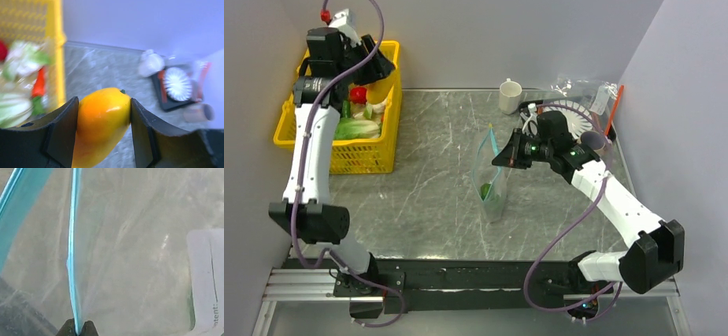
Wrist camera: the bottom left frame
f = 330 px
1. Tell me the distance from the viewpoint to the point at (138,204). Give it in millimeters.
400 mm
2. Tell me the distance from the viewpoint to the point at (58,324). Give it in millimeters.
514 mm
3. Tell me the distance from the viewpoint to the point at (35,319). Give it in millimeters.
550 mm
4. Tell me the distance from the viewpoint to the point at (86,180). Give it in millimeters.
454 mm
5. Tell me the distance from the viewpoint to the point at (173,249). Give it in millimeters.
373 mm
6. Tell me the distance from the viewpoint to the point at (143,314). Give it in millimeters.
400 mm
